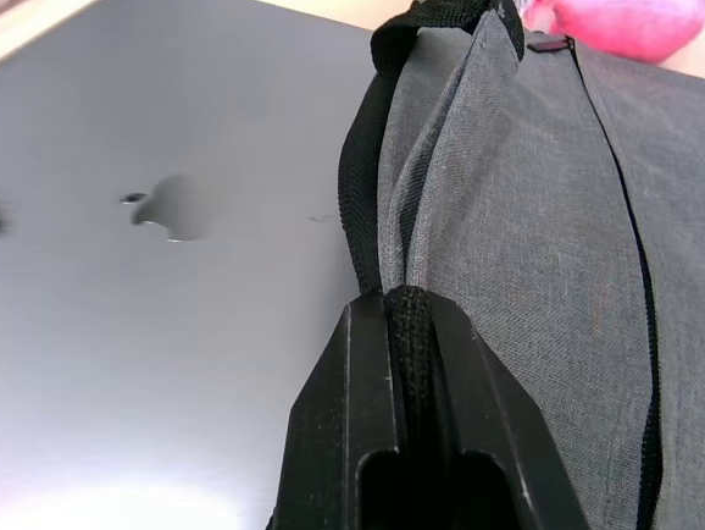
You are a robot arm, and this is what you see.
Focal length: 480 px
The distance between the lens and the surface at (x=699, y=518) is 3.7 in.
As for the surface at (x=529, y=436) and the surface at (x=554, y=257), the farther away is the surface at (x=554, y=257).
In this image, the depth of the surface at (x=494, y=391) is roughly 2.6 in.
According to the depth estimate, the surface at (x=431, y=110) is 4.8 in from the camera.
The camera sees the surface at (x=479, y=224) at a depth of 5.0 in.
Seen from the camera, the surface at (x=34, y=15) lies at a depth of 13.1 in.
